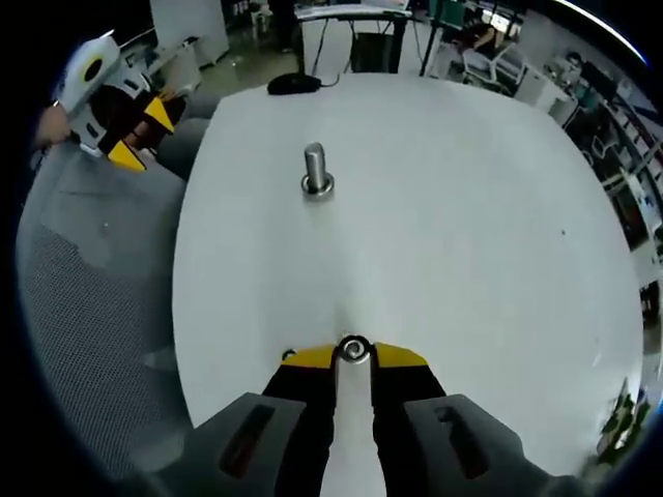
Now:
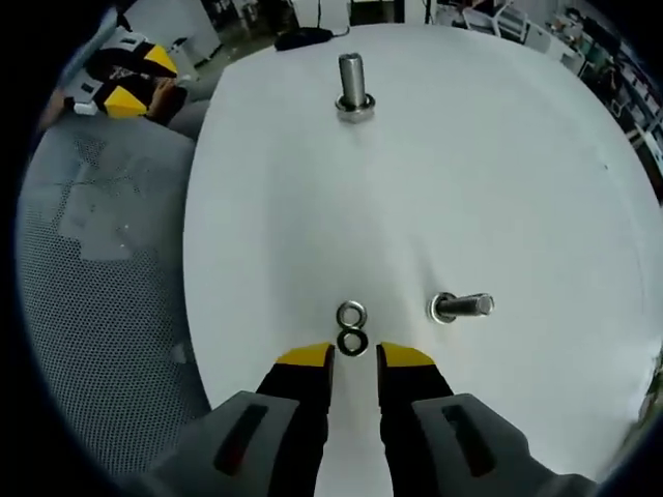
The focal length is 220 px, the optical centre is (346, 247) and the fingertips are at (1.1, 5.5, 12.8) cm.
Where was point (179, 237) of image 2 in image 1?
[169, 264]
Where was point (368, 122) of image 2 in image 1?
[328, 202]
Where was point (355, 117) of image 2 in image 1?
[317, 197]
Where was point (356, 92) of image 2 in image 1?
[318, 178]
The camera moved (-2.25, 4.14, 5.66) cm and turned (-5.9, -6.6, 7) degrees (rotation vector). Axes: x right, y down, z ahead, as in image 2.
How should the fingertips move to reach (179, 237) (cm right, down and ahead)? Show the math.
Same point in image 1: (169, 264)
Lens distortion: too large to triangulate
Depth ≈ 18.1 cm
Right of the camera ≈ -17.5 cm
Down from the camera ≈ -1.1 cm
From the fingertips = (right, down, depth) - fingertips = (-17.5, -1.1, 18.1) - (1.1, 5.5, 12.8) = (-18.6, -6.6, 5.3) cm
Between the fingers? no
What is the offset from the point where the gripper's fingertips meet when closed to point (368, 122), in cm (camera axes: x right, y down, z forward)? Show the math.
Same point in image 1: (328, 202)
Lens distortion: too large to triangulate
Depth ≈ 17.9 cm
Right of the camera ≈ 2.0 cm
Down from the camera ≈ -11.6 cm
From the fingertips = (right, down, depth) - fingertips = (2.0, -11.6, 17.9) - (1.1, 5.5, 12.8) = (0.9, -17.1, 5.1) cm
Between the fingers? no
